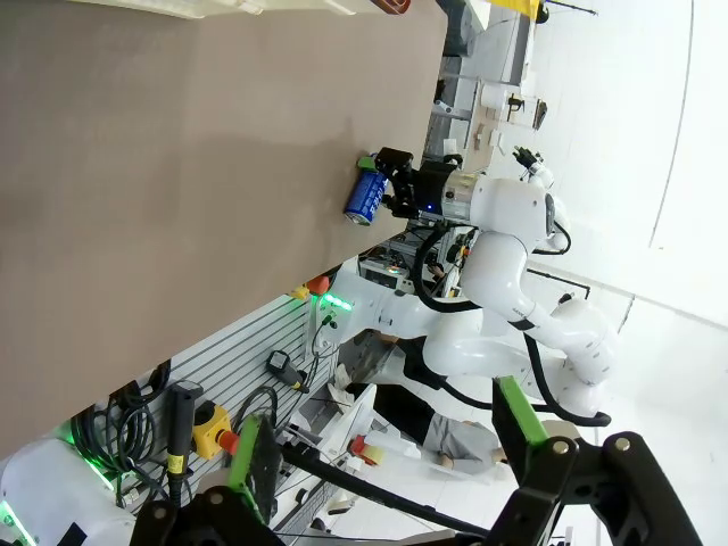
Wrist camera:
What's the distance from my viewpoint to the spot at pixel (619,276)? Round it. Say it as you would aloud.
Three hundred ninety-nine centimetres.
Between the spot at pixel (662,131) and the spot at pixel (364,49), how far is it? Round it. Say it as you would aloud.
Four hundred twenty-six centimetres.
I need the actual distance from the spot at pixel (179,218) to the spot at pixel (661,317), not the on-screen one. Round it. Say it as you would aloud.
Four hundred ninety-nine centimetres.
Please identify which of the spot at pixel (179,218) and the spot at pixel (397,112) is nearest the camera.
The spot at pixel (179,218).
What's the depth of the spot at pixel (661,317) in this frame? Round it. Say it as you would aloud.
Three hundred eighty-four centimetres.
